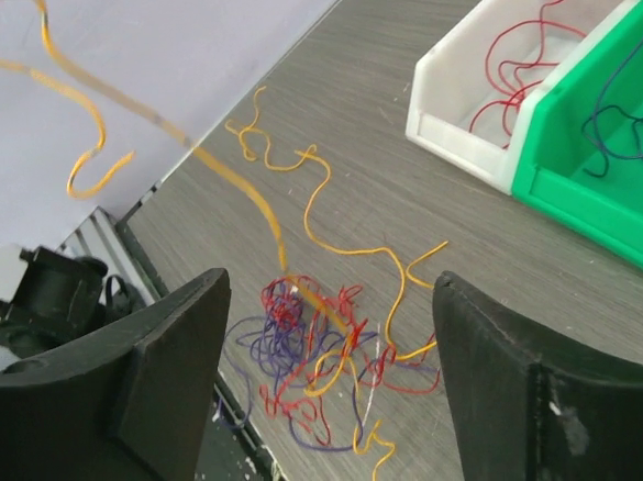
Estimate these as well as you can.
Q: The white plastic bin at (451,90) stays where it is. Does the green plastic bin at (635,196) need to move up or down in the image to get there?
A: up
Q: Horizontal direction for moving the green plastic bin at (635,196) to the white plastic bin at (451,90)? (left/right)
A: left
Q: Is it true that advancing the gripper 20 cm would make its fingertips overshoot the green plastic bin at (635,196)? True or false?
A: true
